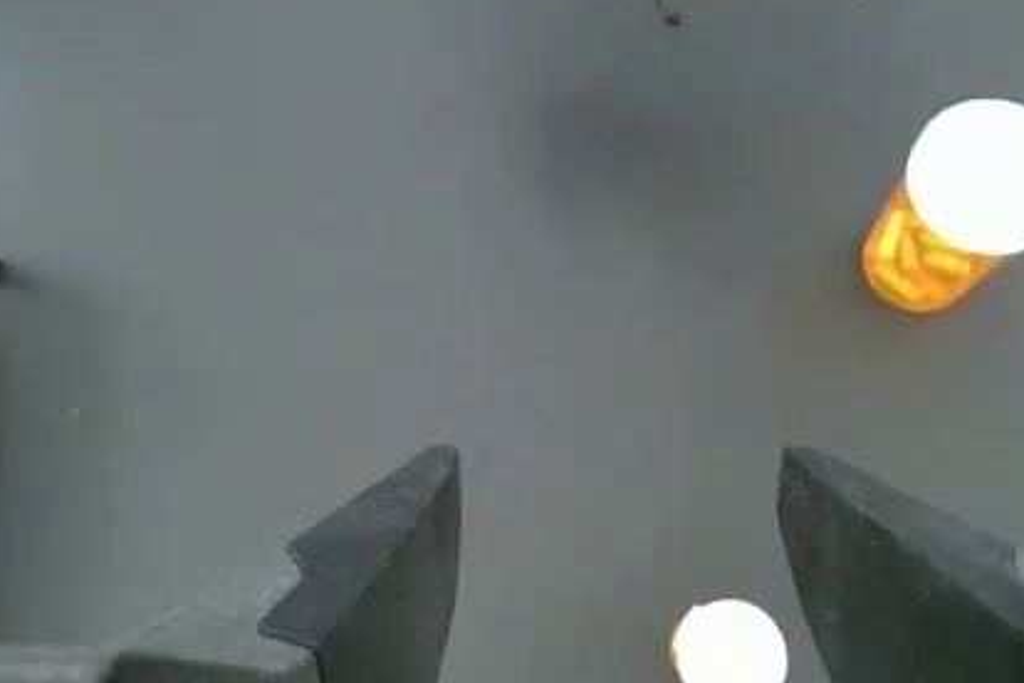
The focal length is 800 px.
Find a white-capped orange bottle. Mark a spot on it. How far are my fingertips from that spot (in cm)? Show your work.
Where the fingertips would meet: at (615, 488), depth ~ 11.0 cm
White-capped orange bottle: at (983, 201), depth ~ 23.1 cm
Ahead = object depth - fingertip depth = 23.1 - 11.0 = 12.1 cm
Right of the fingertips ~ 11.8 cm
Down from the fingertips ~ -6.1 cm
Distance = sqrt(ahead**2 + right**2 + down**2) = sqrt(12.1**2 + 11.8**2 + (-6.1)**2) = 18.0 cm
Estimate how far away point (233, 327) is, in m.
0.31
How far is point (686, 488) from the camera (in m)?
0.28
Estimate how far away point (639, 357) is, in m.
0.29
